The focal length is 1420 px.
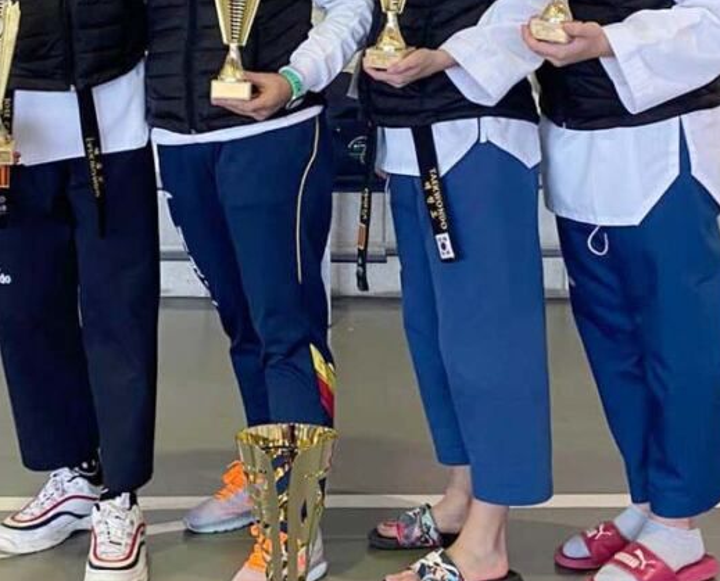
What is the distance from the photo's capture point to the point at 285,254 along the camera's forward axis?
2403 millimetres

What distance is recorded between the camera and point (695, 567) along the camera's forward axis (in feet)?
8.49

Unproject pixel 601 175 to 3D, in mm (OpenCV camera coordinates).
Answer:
(403, -193, 2363)

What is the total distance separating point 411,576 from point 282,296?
534 millimetres

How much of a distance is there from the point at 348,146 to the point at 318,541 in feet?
6.18

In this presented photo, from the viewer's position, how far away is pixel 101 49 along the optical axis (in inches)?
94.5

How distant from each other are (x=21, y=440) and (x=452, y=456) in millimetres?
811

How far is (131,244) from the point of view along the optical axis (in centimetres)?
250

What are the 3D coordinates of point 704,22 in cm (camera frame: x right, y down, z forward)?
(54, -42, 220)

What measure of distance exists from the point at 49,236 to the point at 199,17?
484 millimetres

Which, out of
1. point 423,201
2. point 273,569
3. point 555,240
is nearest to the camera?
point 273,569

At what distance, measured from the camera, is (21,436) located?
2.69 metres

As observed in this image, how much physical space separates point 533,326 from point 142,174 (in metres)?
0.74

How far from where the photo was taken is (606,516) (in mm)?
2905

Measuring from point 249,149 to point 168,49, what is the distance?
22cm

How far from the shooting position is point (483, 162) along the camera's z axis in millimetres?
2326

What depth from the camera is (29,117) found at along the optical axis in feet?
7.99

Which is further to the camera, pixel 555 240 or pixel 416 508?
pixel 555 240

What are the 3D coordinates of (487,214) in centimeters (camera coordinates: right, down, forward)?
(21, -13, 234)

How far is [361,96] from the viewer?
2.45 meters

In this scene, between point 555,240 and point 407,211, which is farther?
point 555,240

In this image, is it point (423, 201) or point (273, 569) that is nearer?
point (273, 569)

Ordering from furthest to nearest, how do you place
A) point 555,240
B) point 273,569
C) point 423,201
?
point 555,240 > point 423,201 > point 273,569
